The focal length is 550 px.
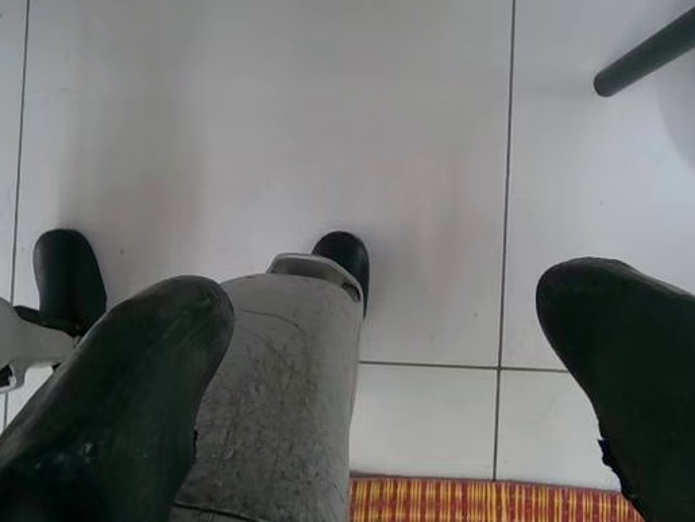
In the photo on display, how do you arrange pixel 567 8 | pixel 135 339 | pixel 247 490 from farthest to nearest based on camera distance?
pixel 567 8, pixel 247 490, pixel 135 339

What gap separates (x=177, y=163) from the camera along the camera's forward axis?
610 mm

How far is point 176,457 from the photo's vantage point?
0.08 metres

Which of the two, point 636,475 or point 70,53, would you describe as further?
point 70,53

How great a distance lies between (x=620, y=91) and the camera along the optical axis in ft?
1.87

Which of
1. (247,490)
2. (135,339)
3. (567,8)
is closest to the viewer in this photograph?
(135,339)

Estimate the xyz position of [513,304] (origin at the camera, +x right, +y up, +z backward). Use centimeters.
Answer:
(18.1, -4.6, -60.2)

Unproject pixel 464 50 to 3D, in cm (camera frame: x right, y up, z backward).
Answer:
(13.0, 23.4, -59.6)

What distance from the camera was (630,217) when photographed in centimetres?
59.2

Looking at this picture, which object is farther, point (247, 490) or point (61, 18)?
point (61, 18)

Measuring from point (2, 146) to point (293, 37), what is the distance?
358mm

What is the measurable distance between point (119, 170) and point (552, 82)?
1.623ft

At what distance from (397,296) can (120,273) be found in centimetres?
31.2

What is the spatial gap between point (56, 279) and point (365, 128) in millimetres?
378

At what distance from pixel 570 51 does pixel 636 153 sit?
133mm

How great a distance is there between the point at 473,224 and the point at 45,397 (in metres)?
0.56

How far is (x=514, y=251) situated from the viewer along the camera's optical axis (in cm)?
59.5

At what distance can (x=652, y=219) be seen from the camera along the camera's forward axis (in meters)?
0.59

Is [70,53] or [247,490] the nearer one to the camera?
[247,490]

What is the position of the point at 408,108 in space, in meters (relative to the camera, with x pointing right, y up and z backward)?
(0.067, 0.170, -0.599)

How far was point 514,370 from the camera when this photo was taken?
61.2cm

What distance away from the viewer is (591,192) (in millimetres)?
594

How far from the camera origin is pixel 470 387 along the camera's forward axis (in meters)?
0.61
